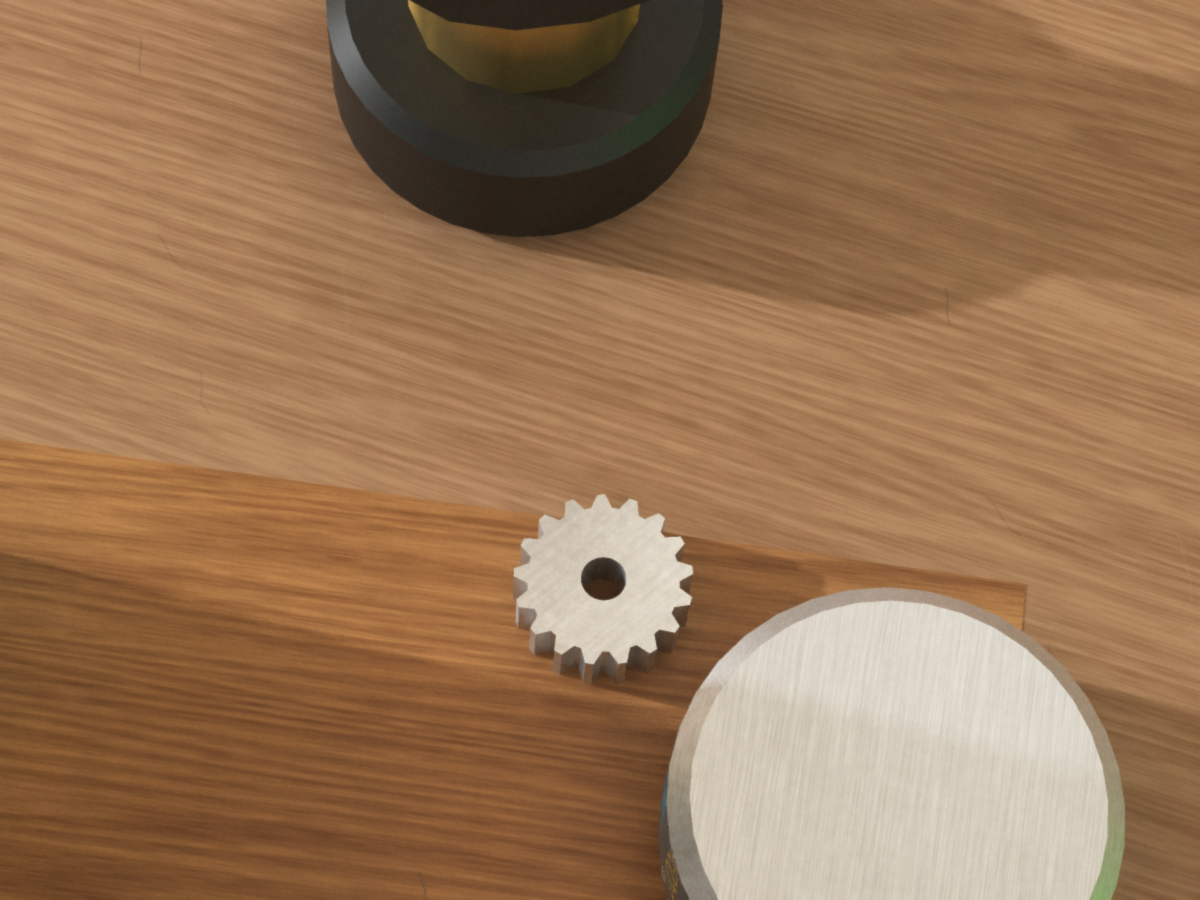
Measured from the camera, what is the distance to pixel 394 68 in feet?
1.866

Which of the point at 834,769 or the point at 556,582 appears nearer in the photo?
the point at 834,769

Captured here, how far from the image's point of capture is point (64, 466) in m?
0.571

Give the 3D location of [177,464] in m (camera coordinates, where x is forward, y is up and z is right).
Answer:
(0.573, -0.003, -0.086)

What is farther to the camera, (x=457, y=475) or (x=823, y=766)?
(x=457, y=475)

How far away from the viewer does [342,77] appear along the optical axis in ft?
1.888

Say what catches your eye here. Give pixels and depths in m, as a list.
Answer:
- gear [612, 559]: 0.554 m

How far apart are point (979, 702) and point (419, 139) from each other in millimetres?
159

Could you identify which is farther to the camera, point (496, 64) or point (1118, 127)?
point (1118, 127)

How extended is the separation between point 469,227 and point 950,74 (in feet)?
0.367

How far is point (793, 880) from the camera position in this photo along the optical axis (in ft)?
1.672

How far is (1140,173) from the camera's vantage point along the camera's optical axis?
60.6 centimetres

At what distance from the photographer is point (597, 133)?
22.24 inches

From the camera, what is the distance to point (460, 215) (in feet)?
1.921

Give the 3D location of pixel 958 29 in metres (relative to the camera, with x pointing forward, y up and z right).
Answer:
(0.617, 0.092, 0.079)

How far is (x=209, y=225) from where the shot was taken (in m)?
0.593

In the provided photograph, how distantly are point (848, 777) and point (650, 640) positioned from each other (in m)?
0.053

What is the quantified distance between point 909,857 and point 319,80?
215mm
